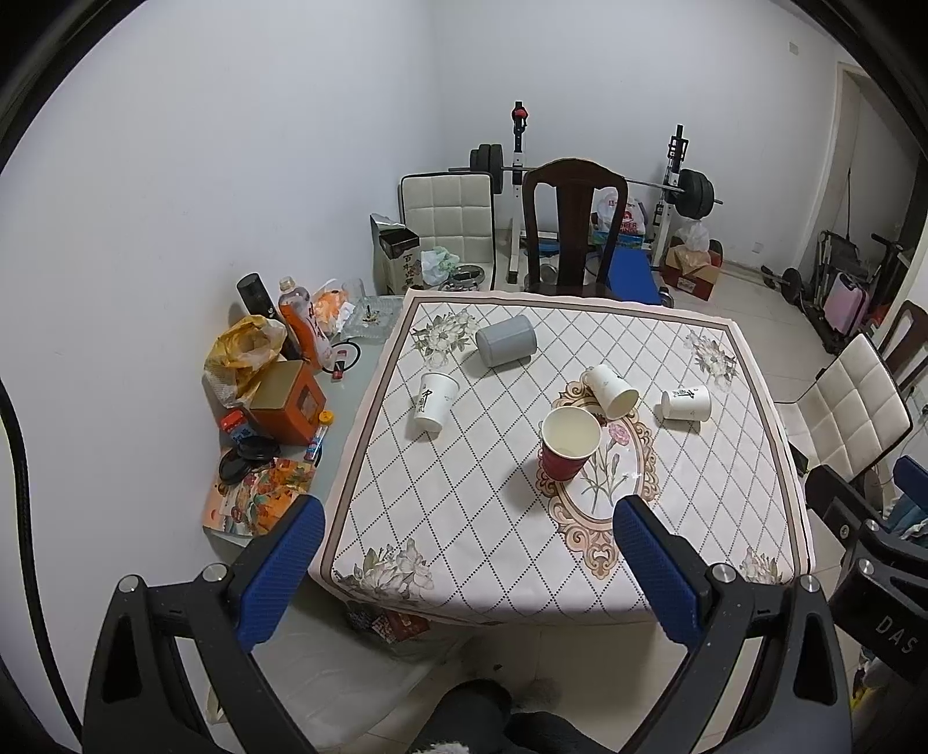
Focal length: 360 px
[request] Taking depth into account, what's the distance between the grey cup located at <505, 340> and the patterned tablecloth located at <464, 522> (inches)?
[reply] The distance from the grey cup located at <505, 340> to the patterned tablecloth located at <464, 522> is 13.3 inches.
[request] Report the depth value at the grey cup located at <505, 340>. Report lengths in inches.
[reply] The distance between the lens and the grey cup located at <505, 340> is 26.1 inches.
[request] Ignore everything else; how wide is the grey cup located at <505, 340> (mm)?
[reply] The real-world width of the grey cup located at <505, 340> is close to 78 millimetres.
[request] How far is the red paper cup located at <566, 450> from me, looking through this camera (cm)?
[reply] The distance from the camera to the red paper cup located at <566, 450> is 48.8 centimetres.
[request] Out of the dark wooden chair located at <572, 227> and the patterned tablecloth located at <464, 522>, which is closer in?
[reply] Comparing the dark wooden chair located at <572, 227> with the patterned tablecloth located at <464, 522>, the nearer to the camera is the patterned tablecloth.
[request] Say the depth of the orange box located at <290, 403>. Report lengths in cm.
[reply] Seen from the camera, the orange box located at <290, 403> lies at a depth of 56.1 centimetres.
